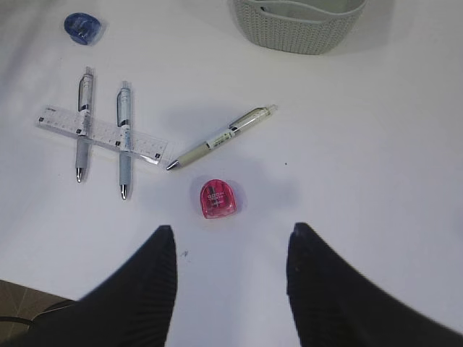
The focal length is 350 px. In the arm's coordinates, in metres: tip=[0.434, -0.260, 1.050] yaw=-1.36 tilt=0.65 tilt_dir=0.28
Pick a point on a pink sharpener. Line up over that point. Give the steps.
Pink sharpener: at (217, 199)
Going straight down, the gripper lands at: (239, 238)
Gap right in the image ≈ -0.023 m
Gap up in the image ≈ 0.042 m
Image right, in the arm's axes = (cos(yaw), sin(yaw)) = (cos(-1.36), sin(-1.36)) = (0.209, -0.978)
Image up, in the arm's axes = (-sin(yaw), cos(yaw)) = (0.978, 0.209)
Move = gap right × image right + gap up × image up = -0.023 × (0.209, -0.978) + 0.042 × (0.978, 0.209) = (0.036, 0.031) m
Goal = tip + move = (0.434, -0.260) + (0.036, 0.031) = (0.470, -0.229) m
Distance to move = √(0.036² + 0.031²) = 0.048 m
Lined up before the move (within 0.02 m)? 0.048 ≥ 0.02, so no
